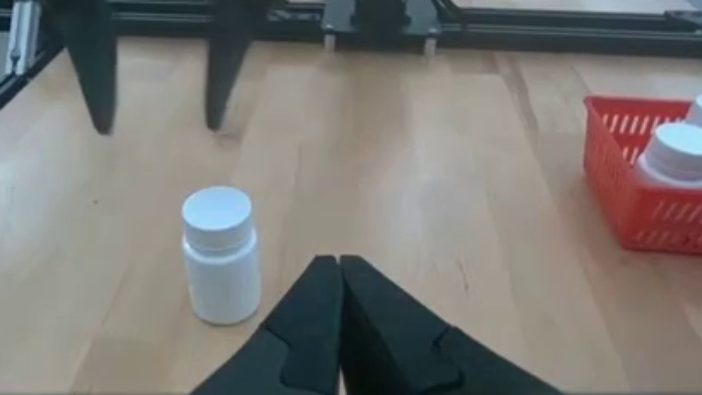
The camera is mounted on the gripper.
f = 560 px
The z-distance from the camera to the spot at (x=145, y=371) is 0.282 m.
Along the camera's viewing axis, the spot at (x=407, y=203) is 0.409 m out.
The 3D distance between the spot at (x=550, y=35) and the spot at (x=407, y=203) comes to 0.330 m.
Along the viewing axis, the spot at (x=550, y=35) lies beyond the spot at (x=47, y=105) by 0.135 m.
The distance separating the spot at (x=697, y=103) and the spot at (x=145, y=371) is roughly 0.380 m.
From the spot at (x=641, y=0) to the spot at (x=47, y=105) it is 0.704 m.
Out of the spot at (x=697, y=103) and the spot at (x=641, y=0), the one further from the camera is the spot at (x=641, y=0).
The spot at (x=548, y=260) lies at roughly 0.371 m from the camera.
